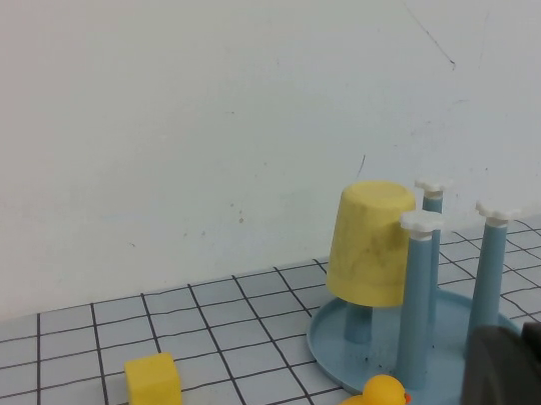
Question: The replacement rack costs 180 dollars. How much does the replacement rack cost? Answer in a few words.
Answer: 180 dollars

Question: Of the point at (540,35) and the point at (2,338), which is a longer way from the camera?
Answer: point at (540,35)

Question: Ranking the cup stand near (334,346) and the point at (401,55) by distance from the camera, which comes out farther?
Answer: point at (401,55)

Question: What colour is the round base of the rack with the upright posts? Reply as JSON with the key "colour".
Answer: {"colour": "blue"}

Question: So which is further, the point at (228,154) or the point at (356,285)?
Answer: point at (228,154)

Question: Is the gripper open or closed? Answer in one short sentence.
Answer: I can't tell, because only a dark part of the gripper shows at the edge of the photo.

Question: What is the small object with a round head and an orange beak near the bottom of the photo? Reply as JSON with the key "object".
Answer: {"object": "rubber duck"}

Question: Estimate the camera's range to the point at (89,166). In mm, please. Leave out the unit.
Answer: 537

